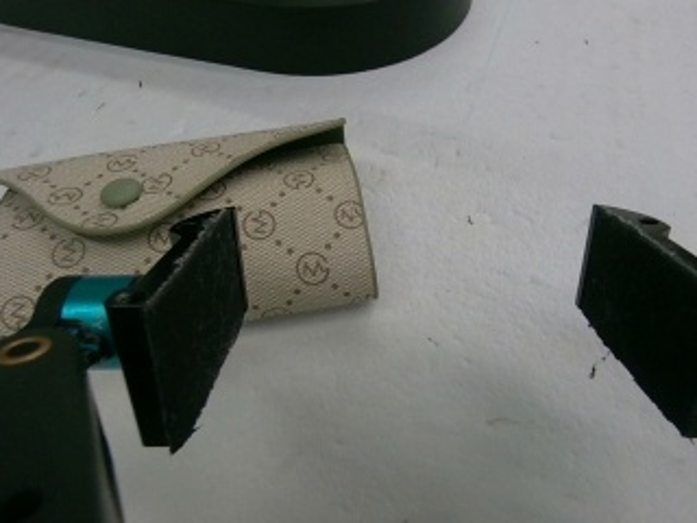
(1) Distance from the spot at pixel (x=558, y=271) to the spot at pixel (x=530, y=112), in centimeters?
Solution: 8
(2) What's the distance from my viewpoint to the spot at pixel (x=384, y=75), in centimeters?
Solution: 20
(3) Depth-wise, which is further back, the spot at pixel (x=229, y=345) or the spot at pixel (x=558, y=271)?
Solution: spot at pixel (x=558, y=271)
